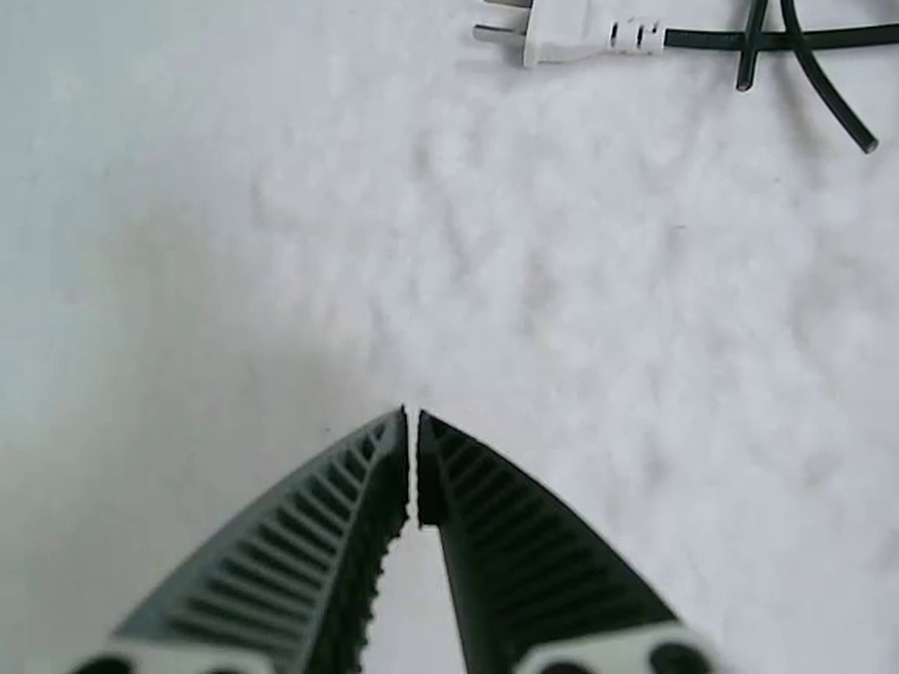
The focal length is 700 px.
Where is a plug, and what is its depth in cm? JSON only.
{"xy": [564, 27], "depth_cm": 19.1}
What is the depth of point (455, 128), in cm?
20.1
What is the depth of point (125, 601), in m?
0.182
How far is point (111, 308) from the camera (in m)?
0.206
